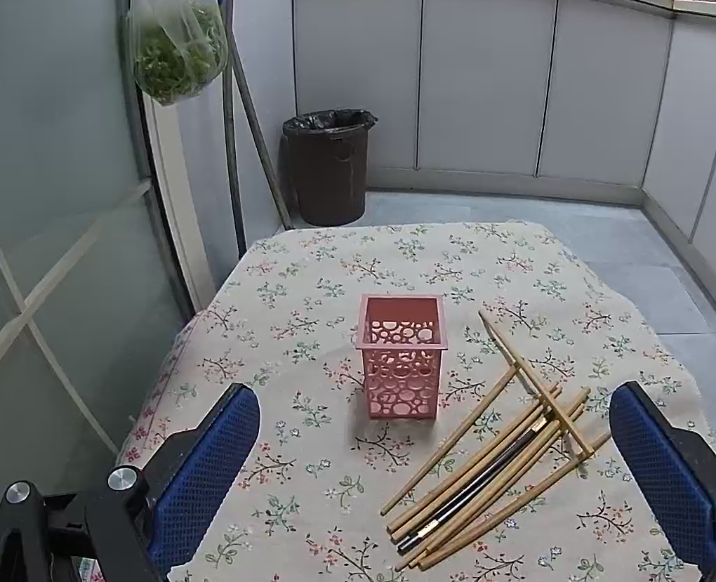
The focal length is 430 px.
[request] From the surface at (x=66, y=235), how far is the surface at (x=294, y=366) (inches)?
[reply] Around 11.6 inches, point to point.
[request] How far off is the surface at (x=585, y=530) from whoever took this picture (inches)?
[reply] I'd say 11.7 inches.
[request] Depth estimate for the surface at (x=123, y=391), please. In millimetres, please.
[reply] Around 496 millimetres.
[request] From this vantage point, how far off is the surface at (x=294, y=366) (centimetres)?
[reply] It's 49.2 centimetres away.
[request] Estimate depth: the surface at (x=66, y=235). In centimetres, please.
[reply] I'd estimate 36.7 centimetres.
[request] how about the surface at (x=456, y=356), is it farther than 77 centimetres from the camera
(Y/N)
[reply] N
